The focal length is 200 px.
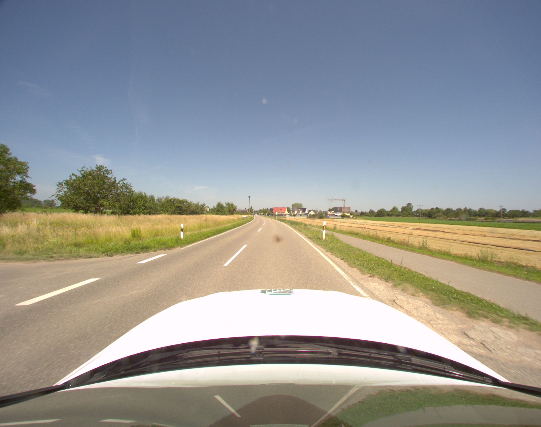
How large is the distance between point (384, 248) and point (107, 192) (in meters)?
36.0

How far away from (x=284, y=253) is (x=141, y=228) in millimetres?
11192

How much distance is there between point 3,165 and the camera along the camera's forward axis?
20814 mm

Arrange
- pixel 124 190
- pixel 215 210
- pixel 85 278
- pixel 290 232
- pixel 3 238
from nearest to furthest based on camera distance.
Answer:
pixel 85 278
pixel 3 238
pixel 290 232
pixel 124 190
pixel 215 210

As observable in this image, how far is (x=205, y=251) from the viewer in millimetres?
8699

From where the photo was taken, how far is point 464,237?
883 inches

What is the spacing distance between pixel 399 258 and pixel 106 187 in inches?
1520

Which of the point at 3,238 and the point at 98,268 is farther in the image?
the point at 3,238

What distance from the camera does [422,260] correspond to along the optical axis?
761cm

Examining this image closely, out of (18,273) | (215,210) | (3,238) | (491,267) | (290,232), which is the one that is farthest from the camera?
(215,210)

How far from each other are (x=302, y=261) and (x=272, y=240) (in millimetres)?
5536

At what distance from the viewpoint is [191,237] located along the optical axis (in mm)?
12984

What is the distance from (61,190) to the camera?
25533 mm

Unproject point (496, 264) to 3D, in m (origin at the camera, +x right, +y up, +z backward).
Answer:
(8.76, -2.01, -7.97)

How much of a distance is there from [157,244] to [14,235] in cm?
518

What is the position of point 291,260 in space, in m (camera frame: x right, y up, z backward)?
(0.55, -1.55, -6.56)

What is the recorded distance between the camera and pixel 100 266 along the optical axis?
642 cm

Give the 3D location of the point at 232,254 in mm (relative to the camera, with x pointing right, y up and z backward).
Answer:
(-1648, -1621, -7959)

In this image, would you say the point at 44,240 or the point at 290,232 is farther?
the point at 290,232

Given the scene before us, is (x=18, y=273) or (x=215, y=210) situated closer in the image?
(x=18, y=273)

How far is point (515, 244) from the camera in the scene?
1756cm

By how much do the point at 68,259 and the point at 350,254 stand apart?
10411 millimetres

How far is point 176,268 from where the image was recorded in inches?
237
